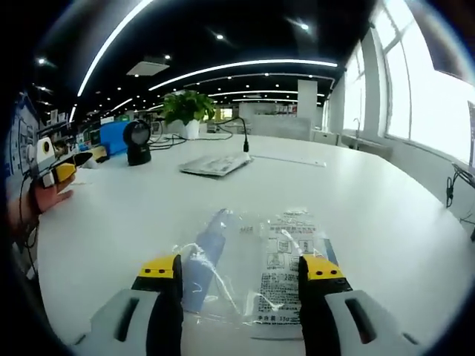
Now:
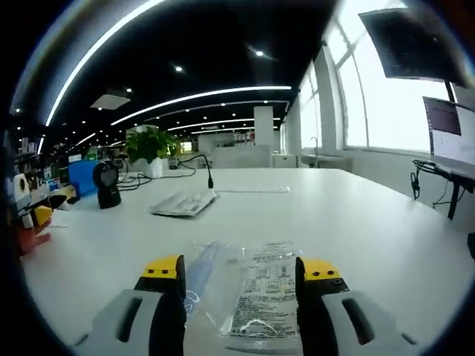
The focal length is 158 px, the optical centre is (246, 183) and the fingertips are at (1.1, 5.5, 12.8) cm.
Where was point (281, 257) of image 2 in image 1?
[302, 230]
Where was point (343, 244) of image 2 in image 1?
[368, 232]
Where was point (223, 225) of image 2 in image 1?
[251, 188]
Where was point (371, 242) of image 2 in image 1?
[396, 238]
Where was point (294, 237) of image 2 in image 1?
[319, 212]
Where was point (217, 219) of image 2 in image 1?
[247, 182]
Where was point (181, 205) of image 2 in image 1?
[211, 164]
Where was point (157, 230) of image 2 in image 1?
[183, 188]
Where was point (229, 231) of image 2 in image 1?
[256, 195]
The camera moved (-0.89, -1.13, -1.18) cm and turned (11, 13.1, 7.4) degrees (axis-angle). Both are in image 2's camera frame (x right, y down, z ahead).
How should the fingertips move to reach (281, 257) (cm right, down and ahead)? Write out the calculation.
In image 1: (302, 230)
Lens distortion: small
Corrected for the turn = (302, 230) rotated by (-11, -13.1, -7.4) degrees = (274, 256)
Parallax in x = 274 - 281 = -7 px, too small to triangulate
Depth by eye ≈ 17.5 cm
Right of the camera ≈ 4.3 cm
Down from the camera ≈ 9.2 cm
From the fingertips = (right, down, depth) - fingertips = (4.3, 9.2, 17.5) - (1.1, 5.5, 12.8) = (3.2, 3.7, 4.7) cm
Between the fingers? no
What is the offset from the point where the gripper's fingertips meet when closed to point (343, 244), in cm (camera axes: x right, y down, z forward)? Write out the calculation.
In image 1: (368, 232)
Lens distortion: too large to triangulate
Depth by eye ≈ 18.6 cm
Right of the camera ≈ 14.1 cm
Down from the camera ≈ 9.0 cm
From the fingertips = (right, down, depth) - fingertips = (14.1, 9.0, 18.6) - (1.1, 5.5, 12.8) = (13.0, 3.5, 5.8) cm
Between the fingers? no
